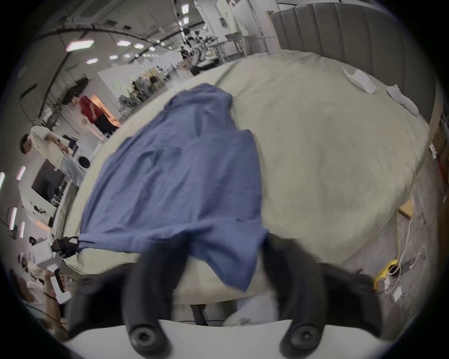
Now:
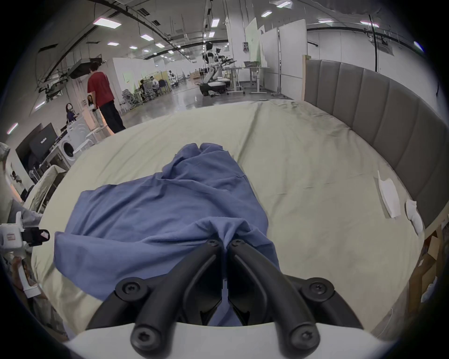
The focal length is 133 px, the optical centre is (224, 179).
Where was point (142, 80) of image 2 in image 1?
[133, 83]
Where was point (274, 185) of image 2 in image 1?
[241, 86]
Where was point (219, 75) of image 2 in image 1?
[205, 55]
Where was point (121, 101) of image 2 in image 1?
[120, 107]
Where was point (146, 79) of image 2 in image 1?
[137, 80]
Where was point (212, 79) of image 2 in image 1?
[200, 60]
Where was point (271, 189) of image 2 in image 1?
[238, 88]
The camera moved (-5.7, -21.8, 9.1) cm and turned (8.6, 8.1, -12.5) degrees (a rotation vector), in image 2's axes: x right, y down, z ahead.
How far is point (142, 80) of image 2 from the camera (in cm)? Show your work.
Same point in image 1: (133, 83)
Lens distortion: too large to triangulate
Estimated depth: about 435.3 cm
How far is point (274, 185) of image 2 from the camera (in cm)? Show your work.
Same point in image 1: (241, 86)
Lens distortion: too large to triangulate
Estimated depth: about 27.6 cm
